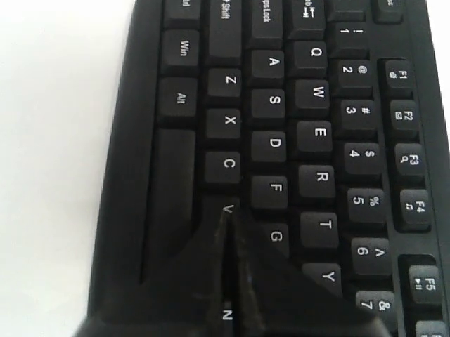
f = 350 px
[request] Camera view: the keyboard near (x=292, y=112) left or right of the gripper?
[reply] right
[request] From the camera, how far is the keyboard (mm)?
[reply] 147
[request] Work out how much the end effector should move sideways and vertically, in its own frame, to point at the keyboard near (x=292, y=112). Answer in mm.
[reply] right 28, then up 39
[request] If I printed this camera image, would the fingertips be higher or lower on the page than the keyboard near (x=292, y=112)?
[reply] lower
